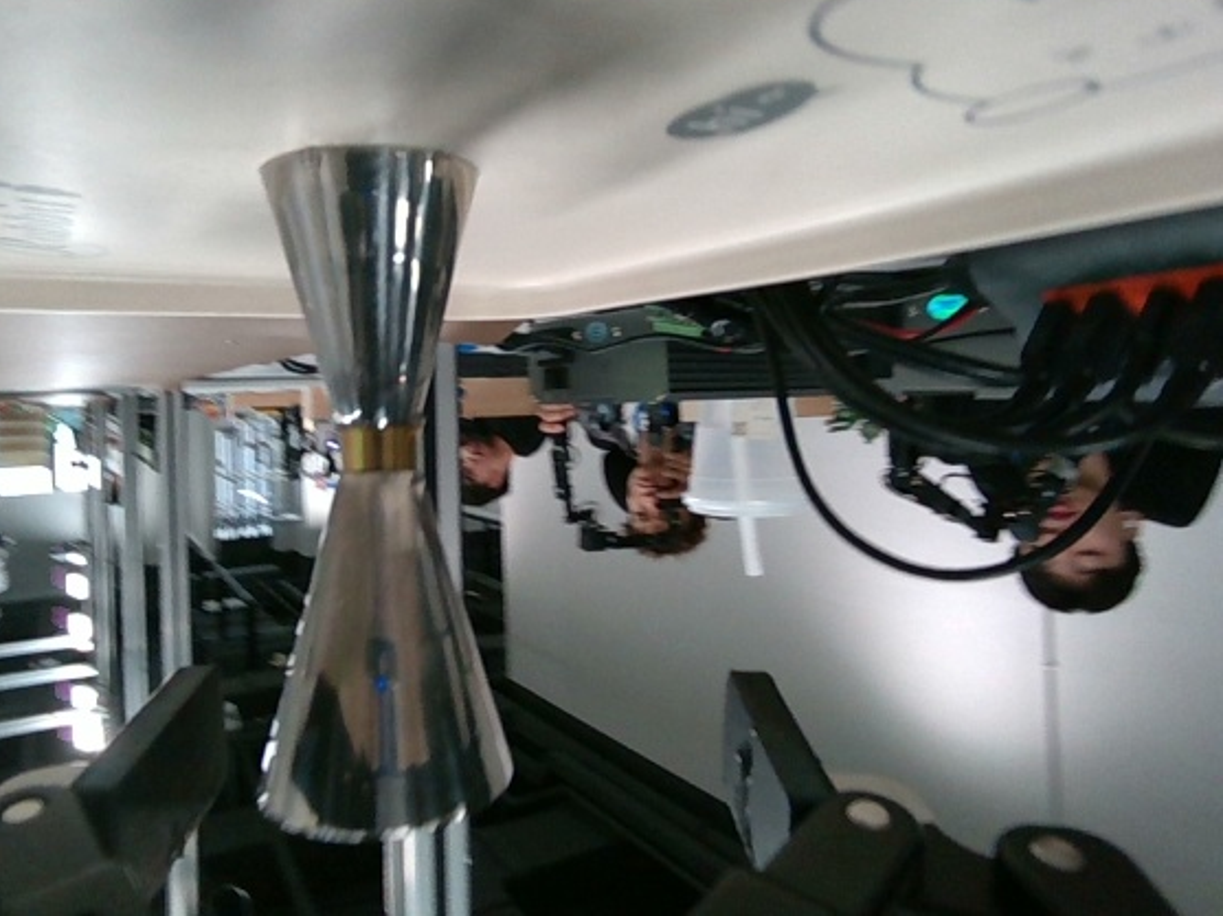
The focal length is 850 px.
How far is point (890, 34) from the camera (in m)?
0.104
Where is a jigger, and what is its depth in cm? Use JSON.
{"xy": [391, 745], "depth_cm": 13.5}
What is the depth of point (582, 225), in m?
0.216
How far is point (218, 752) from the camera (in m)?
0.149
